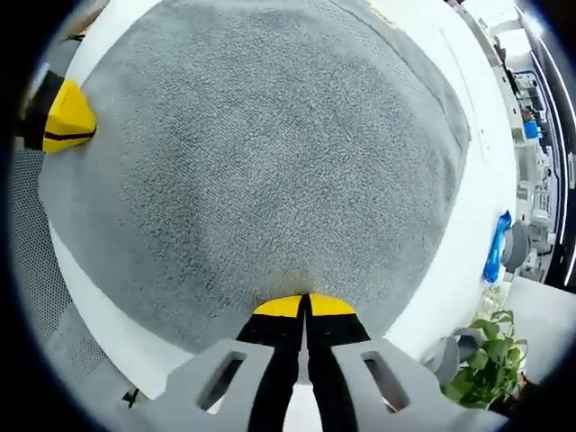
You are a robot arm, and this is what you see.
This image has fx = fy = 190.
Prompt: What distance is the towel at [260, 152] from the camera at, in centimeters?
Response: ~10.0 cm

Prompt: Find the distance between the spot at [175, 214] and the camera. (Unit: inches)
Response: ~3.5 in

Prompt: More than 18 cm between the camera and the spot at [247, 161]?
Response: no

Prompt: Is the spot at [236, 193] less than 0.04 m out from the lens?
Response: no

